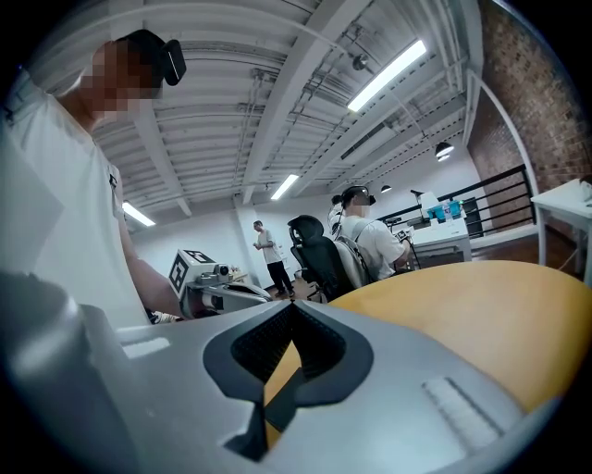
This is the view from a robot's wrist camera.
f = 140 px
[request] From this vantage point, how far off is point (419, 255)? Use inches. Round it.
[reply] 31 in
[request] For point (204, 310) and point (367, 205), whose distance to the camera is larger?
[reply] Point (367, 205)
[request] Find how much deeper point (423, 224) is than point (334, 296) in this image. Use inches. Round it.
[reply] 23 in
